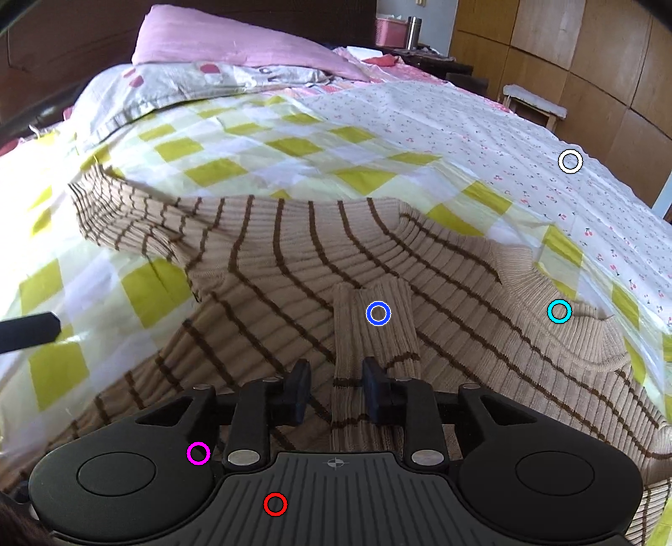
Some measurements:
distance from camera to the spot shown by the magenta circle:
55 millimetres
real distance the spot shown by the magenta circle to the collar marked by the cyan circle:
258 millimetres
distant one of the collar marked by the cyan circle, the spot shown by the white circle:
The spot shown by the white circle
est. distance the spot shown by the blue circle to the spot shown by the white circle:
742 millimetres
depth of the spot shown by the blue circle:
194 millimetres
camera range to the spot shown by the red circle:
45 millimetres
